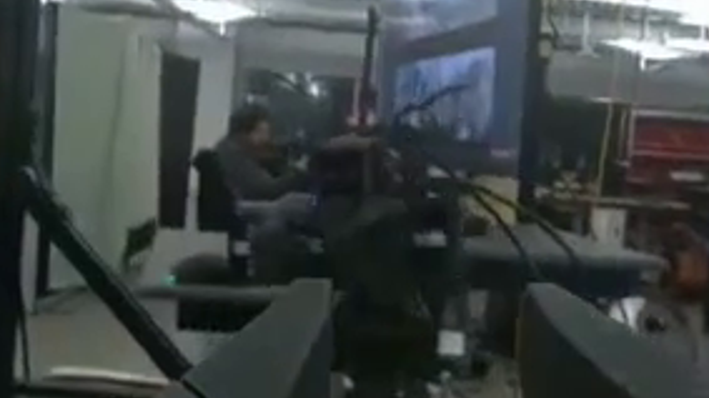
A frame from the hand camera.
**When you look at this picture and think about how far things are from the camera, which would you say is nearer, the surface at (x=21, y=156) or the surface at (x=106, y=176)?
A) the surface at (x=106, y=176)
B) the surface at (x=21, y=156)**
B)

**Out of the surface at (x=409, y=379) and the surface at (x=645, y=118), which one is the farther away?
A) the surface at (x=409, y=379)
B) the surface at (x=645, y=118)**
B)

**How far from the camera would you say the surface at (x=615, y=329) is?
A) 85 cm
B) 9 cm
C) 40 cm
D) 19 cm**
B)

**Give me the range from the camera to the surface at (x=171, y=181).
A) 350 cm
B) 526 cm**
B)

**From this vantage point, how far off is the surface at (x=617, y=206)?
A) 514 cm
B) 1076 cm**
A)

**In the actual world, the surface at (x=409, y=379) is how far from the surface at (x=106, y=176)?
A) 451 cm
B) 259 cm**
A)

